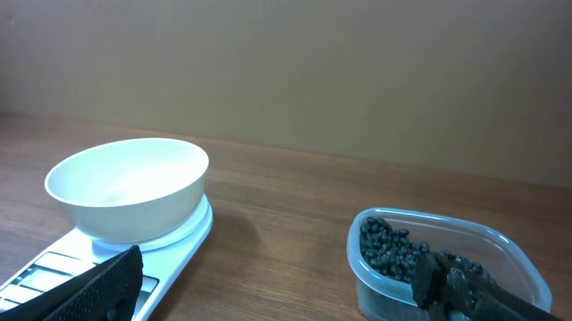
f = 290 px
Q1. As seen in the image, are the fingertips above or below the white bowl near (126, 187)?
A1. below

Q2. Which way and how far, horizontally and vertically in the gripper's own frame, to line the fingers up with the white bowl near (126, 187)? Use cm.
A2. left by 21.5 cm and down by 12.6 cm

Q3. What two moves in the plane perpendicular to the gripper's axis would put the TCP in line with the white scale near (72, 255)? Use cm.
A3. left by 22.7 cm and down by 15.0 cm

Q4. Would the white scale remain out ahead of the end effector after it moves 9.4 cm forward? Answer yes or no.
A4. yes

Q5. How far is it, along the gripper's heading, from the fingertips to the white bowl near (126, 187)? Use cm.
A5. 26.7 cm

